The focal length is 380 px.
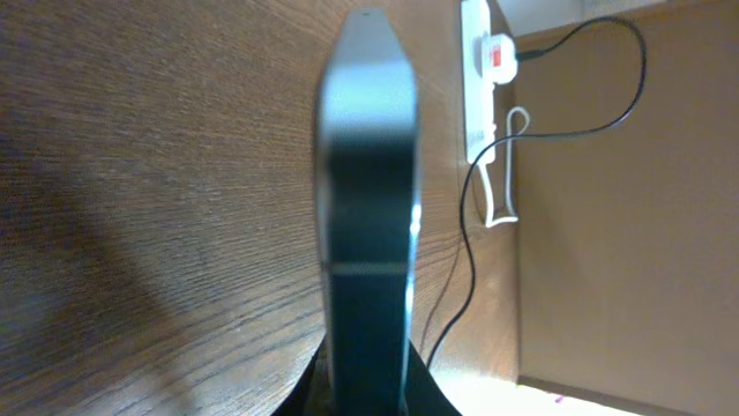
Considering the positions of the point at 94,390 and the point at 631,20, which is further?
the point at 631,20

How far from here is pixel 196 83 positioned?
0.145 meters

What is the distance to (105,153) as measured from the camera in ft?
0.382

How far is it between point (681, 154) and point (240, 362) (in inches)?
35.84

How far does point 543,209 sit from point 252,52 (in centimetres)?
85.2

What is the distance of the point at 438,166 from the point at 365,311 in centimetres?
34.7

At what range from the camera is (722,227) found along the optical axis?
708 millimetres

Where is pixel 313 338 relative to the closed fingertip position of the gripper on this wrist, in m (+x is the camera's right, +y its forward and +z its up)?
(-0.030, 0.109, -0.037)

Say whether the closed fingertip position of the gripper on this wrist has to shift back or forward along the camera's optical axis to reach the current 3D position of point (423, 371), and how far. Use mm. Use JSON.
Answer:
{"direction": "back", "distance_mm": 28}

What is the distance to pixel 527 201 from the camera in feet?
2.955

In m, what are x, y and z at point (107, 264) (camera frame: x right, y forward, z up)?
(-0.082, 0.116, -0.017)

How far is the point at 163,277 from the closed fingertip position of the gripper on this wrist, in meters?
0.082

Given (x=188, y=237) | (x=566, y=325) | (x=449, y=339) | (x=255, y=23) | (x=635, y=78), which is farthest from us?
(x=566, y=325)

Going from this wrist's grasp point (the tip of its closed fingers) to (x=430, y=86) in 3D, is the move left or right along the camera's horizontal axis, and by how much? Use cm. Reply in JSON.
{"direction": "right", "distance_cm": 6.0}

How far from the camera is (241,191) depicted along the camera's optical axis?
0.535ft

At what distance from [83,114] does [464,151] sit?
0.422m

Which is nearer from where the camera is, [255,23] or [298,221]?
[255,23]

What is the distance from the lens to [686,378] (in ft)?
2.435

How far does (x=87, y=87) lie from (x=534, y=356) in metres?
1.007

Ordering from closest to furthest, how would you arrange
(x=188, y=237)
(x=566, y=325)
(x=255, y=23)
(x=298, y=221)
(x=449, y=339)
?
1. (x=188, y=237)
2. (x=255, y=23)
3. (x=298, y=221)
4. (x=449, y=339)
5. (x=566, y=325)

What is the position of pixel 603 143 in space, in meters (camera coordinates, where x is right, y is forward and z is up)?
(0.510, 0.815, 0.142)

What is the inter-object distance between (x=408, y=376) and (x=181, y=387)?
11.2 cm

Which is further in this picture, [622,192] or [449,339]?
[622,192]

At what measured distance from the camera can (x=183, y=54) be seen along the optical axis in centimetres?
14.0

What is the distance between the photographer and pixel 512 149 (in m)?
0.804

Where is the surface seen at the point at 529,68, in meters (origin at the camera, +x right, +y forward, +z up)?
(0.380, 0.891, 0.335)

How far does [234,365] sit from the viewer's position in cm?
15.9
